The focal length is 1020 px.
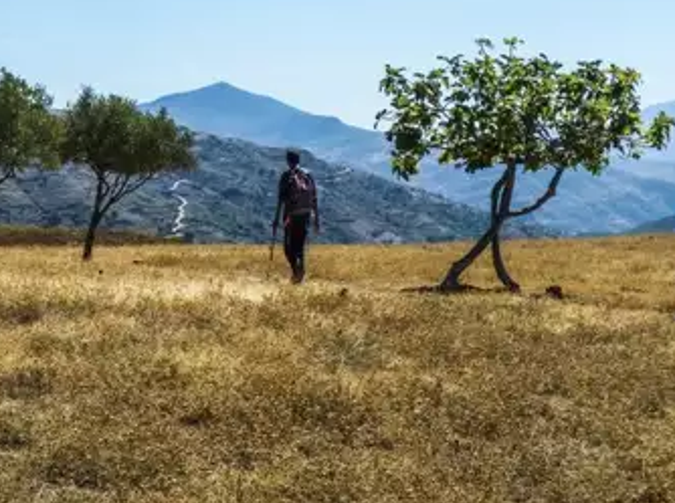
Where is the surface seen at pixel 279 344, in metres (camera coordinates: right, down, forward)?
(-0.99, 1.56, 17.17)

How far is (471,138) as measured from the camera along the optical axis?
33.8 m

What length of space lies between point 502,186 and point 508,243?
30537 mm

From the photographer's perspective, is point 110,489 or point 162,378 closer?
point 110,489

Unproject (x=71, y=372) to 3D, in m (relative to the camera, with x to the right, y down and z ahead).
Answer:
(-3.87, 1.78, 14.58)

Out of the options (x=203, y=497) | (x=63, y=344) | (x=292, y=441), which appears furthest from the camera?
(x=63, y=344)

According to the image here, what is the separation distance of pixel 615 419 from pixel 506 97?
67.9 feet

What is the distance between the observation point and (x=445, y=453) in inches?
499

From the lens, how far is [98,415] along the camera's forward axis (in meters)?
12.8

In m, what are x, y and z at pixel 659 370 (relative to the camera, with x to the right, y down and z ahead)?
(5.11, 1.90, 17.34)

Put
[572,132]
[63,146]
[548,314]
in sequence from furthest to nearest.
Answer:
[63,146] → [572,132] → [548,314]

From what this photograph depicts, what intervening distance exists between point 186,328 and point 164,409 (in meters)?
5.02

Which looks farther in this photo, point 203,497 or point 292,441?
point 292,441

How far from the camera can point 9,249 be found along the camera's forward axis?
58.8m

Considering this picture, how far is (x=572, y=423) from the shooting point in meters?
14.3

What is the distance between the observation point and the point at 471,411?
14340 mm

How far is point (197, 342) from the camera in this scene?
1692cm

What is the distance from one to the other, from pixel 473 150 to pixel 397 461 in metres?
22.9

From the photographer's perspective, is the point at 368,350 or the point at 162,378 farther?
the point at 368,350

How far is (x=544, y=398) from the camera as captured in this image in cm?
1544

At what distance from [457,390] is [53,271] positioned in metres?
16.7

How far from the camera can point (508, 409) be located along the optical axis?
1462 cm

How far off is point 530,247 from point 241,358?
152 feet
